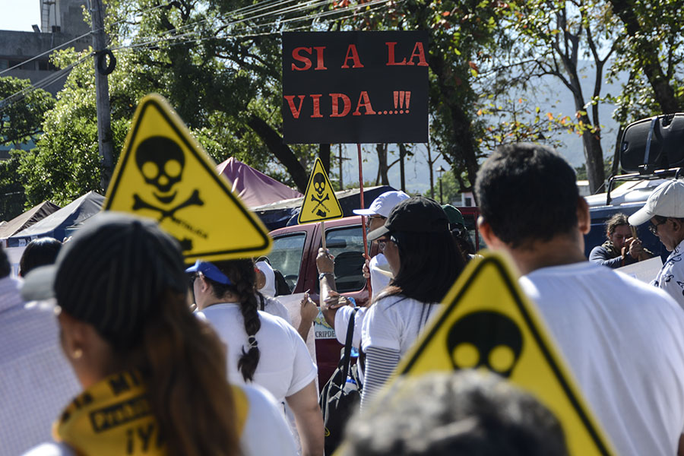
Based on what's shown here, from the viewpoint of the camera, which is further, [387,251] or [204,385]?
[387,251]

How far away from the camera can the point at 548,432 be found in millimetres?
842

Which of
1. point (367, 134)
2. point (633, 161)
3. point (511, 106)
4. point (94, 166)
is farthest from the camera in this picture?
point (511, 106)

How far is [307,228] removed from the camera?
7289 millimetres

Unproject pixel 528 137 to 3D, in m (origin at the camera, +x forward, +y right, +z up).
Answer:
(19.31, 4.95, 2.41)

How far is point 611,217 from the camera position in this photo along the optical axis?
6695 millimetres

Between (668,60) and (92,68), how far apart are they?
22225 millimetres

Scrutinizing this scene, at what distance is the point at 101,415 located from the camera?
4.07 ft

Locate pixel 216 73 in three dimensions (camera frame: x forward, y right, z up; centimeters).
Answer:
(2141, -370, 455)

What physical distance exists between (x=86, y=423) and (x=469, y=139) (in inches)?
571

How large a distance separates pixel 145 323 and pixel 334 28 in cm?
1926

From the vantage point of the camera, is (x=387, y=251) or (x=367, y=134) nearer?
(x=387, y=251)

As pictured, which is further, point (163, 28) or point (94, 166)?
point (163, 28)

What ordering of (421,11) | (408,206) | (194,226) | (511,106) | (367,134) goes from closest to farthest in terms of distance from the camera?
(194,226), (408,206), (367,134), (421,11), (511,106)

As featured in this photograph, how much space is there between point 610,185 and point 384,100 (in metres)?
2.42

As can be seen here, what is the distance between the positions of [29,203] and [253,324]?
22.2 metres

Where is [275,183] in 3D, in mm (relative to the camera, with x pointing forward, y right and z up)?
(16312, -1490, 996)

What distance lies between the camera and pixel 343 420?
3537 mm

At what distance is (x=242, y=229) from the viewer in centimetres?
202

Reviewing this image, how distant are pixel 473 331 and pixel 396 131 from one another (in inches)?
194

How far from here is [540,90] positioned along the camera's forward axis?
21.4 m

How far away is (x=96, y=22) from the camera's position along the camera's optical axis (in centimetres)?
1560

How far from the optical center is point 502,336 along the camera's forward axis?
1199mm
